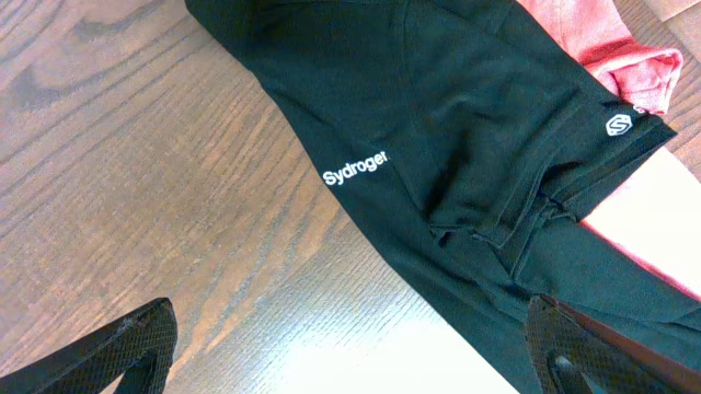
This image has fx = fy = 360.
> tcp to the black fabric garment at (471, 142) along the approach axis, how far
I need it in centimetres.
The black fabric garment at (471, 142) is 21.2 cm ahead.
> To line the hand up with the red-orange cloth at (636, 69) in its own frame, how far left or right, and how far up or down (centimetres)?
Aligning the claw with the red-orange cloth at (636, 69) in the end effector's frame takes 23.6 cm right and 4.6 cm up.
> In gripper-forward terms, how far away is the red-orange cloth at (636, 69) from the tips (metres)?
0.235 m from the fingertips.
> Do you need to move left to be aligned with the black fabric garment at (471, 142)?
Nope
